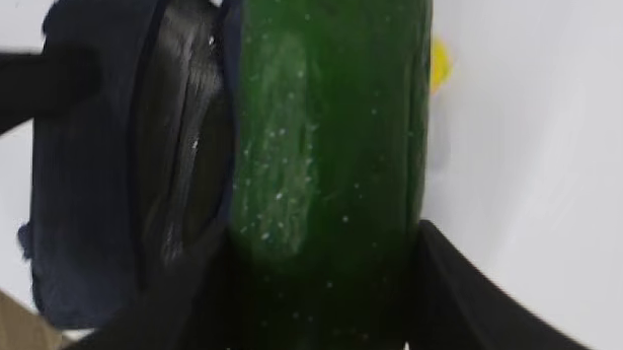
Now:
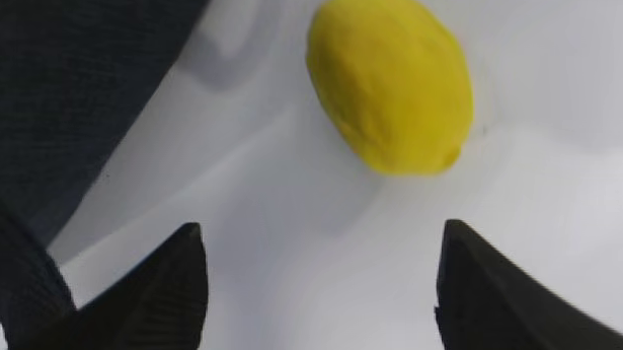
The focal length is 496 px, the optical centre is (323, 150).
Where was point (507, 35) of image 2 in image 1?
[476, 15]
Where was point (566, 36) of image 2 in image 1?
[500, 6]
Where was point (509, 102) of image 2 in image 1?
[490, 41]
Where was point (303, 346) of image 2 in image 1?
[444, 198]
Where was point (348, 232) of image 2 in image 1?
[443, 131]
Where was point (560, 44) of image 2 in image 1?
[500, 10]
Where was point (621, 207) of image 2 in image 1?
[556, 61]
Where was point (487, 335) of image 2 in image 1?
on the gripper
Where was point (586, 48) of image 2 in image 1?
[510, 7]
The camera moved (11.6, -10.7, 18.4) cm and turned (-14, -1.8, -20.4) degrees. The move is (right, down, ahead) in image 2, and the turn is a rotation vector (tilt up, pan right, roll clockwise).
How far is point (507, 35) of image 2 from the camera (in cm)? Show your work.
In image 1: (476, 15)
Lens distortion: small
With the camera's turn undone = (476, 15) rotated by (14, 1.8, 20.4) degrees = (572, -53)
Shift in y = -53 − 35 = -88 px
Pixels from centre = -53 − 150 = -203 px
Depth = (focal length × move down − pixels from centre × move ahead) ÷ shift = (496 × (-10.7) − (-203) × 18.4) ÷ (-88) = (-5307.2 − (-3735.2)) ÷ (-88) = -1572 ÷ (-88) = 17.9 cm
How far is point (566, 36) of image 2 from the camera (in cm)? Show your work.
In image 1: (500, 6)
Lens distortion: small
With the camera's turn undone = (500, 6) rotated by (14, 1.8, 20.4) degrees = (601, -53)
Shift in y = -53 − 36 = -89 px
Pixels from centre = -53 − 150 = -203 px
Depth = (focal length × move down − pixels from centre × move ahead) ÷ shift = (496 × (-10.7) − (-203) × 18.4) ÷ (-89) = (-5307.2 − (-3735.2)) ÷ (-89) = -1572 ÷ (-89) = 17.7 cm
